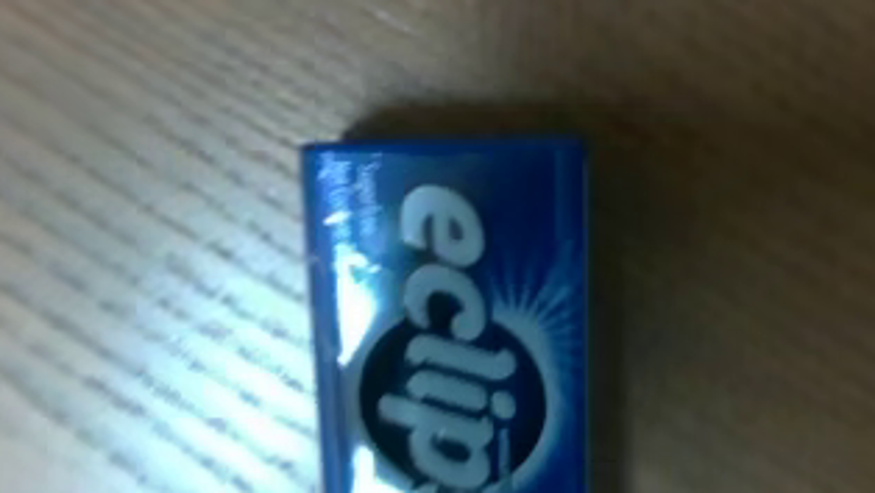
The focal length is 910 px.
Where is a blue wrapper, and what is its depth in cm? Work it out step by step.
Location: (447, 221)
Endpoints: (320, 403), (585, 398)
Span in the image = √((585 − 320)² + (403 − 398)²) = 265 px
Real span ≈ 3.6 cm
Distance = focal length × real span / span in the image = 910 × 3.6 / 265 = 12.4 cm
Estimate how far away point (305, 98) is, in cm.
13.9
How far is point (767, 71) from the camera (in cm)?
13.3
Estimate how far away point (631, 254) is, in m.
0.14
